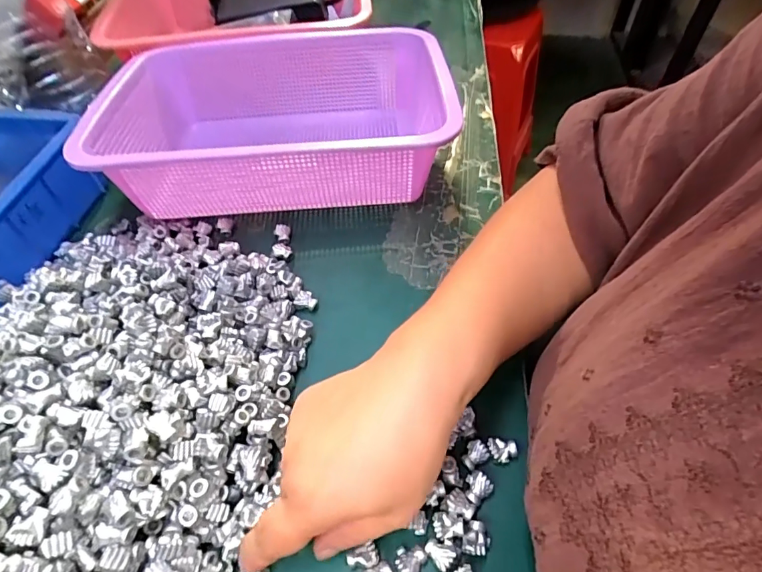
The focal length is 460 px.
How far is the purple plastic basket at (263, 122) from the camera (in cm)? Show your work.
Edges: (66, 139), (462, 112)
Real span ~ 37.2 cm
Span in pixels = sqrt((462 - 66)**2 + (139 - 112)**2) = 397 px
Depth = focal length * real span / span in pixels = 460 * 37.2 / 397 = 43.1 cm
